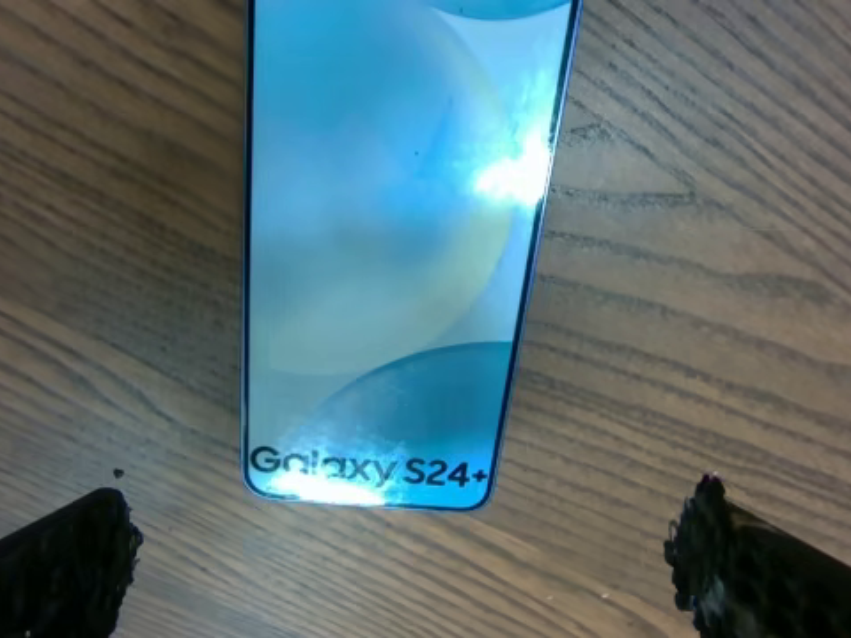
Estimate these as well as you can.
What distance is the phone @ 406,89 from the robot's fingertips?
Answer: I'd put it at 9.6 cm.
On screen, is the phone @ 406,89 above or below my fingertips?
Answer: The phone @ 406,89 appears above the fingertips in the shot.
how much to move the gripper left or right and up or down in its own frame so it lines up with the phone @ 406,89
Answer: Move 0.1 cm left and 6.1 cm up.
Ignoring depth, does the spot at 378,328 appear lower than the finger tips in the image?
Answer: No.
